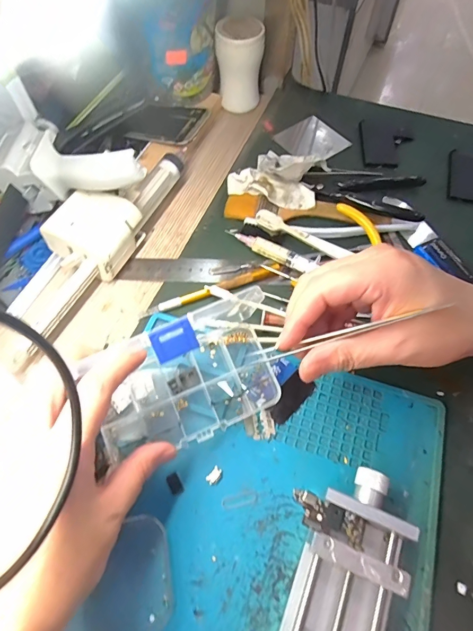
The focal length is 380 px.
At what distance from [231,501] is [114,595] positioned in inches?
3.52

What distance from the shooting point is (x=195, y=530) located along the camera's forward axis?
0.252 meters

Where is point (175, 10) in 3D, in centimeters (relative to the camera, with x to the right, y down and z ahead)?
(-5.8, -29.0, 35.7)

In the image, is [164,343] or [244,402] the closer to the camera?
[164,343]

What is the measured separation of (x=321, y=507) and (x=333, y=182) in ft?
1.025

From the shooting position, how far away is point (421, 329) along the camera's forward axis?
21.3 cm

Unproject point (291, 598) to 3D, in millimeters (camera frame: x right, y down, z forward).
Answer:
(34, 173, 229)

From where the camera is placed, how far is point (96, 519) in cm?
19.5

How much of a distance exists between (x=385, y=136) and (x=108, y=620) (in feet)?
1.670

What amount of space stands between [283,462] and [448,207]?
306 mm

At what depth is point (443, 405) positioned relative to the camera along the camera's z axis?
289mm

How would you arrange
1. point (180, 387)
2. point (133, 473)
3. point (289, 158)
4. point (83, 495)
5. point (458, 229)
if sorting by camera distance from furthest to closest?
point (289, 158), point (458, 229), point (180, 387), point (133, 473), point (83, 495)

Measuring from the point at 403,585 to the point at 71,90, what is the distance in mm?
540

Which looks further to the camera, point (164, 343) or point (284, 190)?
point (284, 190)

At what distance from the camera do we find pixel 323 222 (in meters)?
0.377

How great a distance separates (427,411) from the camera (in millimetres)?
287

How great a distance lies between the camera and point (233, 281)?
1.119 ft

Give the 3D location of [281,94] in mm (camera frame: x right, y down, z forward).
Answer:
(57, -280, 475)

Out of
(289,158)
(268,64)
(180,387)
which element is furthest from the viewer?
(268,64)

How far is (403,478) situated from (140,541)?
18.4 cm

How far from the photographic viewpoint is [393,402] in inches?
11.50

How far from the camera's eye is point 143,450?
238 millimetres

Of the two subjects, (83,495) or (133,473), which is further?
(133,473)
